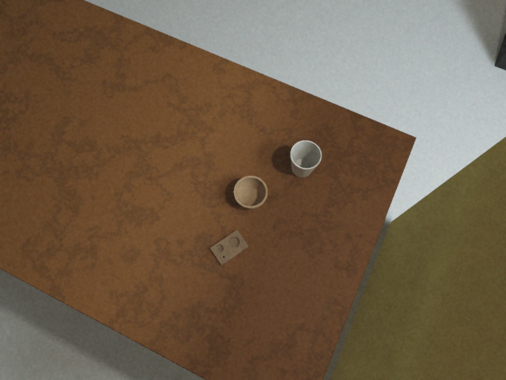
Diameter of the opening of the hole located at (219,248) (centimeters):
2.0
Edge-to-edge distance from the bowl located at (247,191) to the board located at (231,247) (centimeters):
5.8
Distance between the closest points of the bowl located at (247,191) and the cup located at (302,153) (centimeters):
8.4
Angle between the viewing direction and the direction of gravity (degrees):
19
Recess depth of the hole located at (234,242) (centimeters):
0.8
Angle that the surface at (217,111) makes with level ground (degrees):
0
